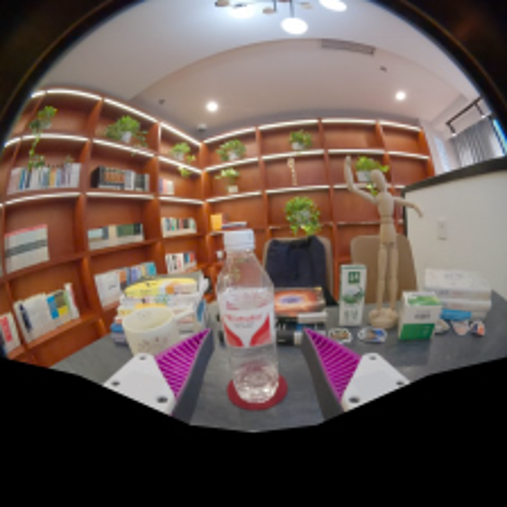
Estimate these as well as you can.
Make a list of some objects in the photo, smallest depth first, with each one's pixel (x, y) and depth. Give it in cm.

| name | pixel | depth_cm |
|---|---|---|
| clear plastic bottle | [245, 295] | 18.0 |
| red round coaster | [281, 385] | 23.7 |
| wooden mannequin figure | [388, 247] | 34.1 |
| green and white box | [351, 277] | 36.6 |
| book | [288, 302] | 44.6 |
| beige chair | [363, 247] | 90.7 |
| green potted plant | [127, 130] | 117.9 |
| green potted plant | [179, 150] | 198.7 |
| green potted plant | [299, 141] | 198.9 |
| green potted plant | [302, 213] | 206.1 |
| green potted plant | [231, 150] | 219.4 |
| green potted plant | [229, 173] | 227.2 |

